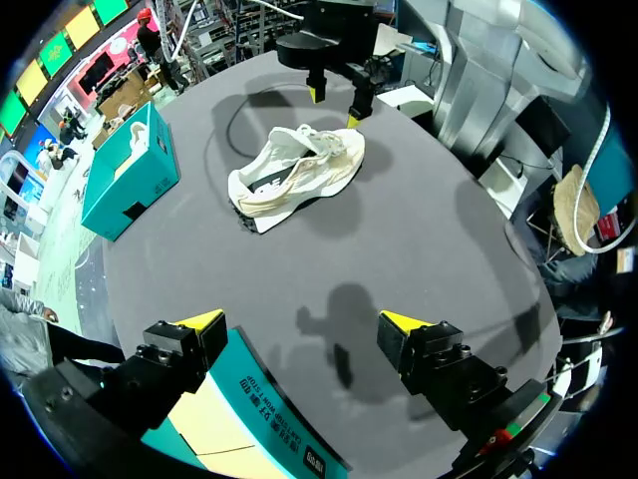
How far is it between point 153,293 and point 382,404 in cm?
50.9

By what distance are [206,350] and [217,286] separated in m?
0.309

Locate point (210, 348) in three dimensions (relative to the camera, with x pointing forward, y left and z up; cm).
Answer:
(8.2, 4.8, -5.2)

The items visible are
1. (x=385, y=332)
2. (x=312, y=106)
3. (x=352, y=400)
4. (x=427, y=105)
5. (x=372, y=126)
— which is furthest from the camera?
(x=427, y=105)

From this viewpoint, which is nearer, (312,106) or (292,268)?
(292,268)

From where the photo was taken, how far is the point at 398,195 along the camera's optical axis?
0.389m

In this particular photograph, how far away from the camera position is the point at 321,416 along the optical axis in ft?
0.859

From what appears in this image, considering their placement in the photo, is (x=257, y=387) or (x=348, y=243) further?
(x=348, y=243)

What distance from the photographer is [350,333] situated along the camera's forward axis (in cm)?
31.2

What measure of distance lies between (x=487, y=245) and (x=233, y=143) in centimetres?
65.2

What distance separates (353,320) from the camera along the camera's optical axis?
1.047 ft

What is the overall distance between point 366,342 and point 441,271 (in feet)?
0.604

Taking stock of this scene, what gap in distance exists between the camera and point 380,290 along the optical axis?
33.2 cm

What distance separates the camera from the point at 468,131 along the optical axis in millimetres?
542

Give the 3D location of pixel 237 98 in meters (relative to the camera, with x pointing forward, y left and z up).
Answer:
(0.570, 0.253, 0.477)

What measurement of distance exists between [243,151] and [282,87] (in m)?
0.310

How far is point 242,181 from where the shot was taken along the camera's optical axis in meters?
0.346

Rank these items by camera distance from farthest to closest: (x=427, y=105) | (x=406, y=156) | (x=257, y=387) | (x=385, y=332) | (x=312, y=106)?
(x=427, y=105) > (x=312, y=106) > (x=406, y=156) > (x=257, y=387) > (x=385, y=332)

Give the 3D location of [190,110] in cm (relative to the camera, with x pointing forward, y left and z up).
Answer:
(59.2, 45.9, 48.7)

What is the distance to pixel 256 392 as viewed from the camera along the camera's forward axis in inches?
9.12

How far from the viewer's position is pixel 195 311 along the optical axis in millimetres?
343

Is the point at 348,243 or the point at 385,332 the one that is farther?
the point at 348,243

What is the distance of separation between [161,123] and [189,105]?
0.174m
